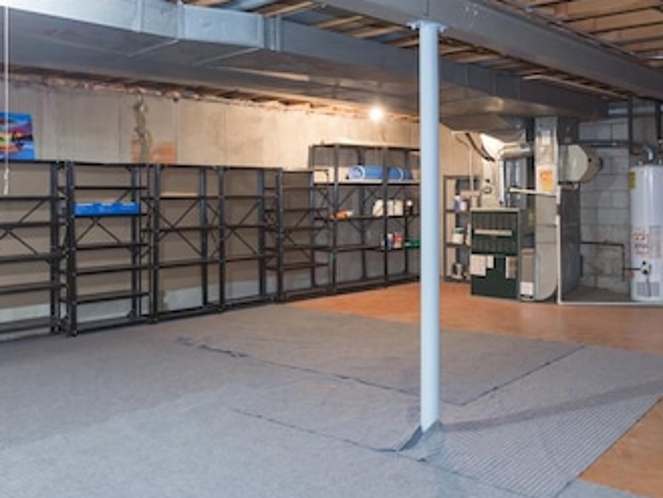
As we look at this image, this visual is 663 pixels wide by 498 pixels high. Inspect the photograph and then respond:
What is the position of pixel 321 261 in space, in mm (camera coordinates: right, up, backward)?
(-139, -138, -8915)

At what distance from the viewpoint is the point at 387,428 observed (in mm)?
3760

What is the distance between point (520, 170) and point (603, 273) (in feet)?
5.83

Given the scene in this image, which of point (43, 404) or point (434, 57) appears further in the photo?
point (43, 404)

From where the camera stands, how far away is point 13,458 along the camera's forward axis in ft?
10.9

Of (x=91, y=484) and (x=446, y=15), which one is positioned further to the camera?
(x=446, y=15)

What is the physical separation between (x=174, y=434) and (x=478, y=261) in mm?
5407

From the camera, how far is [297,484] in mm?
3049

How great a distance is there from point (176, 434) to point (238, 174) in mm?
4493

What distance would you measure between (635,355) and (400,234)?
4.67 metres

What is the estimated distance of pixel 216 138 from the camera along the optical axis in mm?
7570

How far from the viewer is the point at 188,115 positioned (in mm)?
7275

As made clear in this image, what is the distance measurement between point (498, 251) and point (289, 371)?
4.02 metres

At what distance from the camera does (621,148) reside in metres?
8.36

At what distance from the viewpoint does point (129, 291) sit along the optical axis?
6686 millimetres

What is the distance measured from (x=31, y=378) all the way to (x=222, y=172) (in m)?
3.09

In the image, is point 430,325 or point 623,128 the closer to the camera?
point 430,325

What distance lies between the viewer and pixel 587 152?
7805mm

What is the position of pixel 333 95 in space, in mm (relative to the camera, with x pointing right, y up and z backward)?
(15, 1386, -6049)

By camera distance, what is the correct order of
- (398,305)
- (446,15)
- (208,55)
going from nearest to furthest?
(446,15) < (208,55) < (398,305)

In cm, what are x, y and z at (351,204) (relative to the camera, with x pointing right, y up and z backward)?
(26, 61, -917)

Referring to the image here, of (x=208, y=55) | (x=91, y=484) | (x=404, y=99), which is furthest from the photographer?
(x=404, y=99)

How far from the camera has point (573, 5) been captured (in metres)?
4.17
